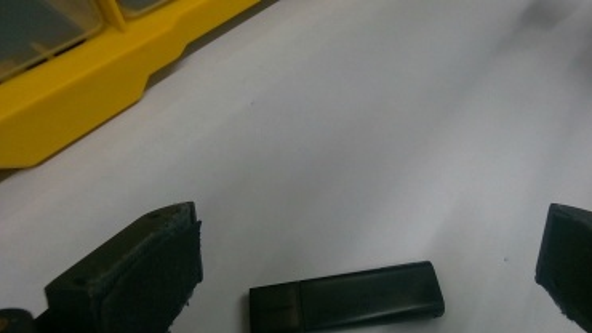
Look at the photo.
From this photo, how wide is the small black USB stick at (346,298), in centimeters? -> Looks like 1.6 cm.
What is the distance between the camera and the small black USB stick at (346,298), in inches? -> 4.3 in or so.
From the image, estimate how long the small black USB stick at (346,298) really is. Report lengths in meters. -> I'd guess 0.061 m.
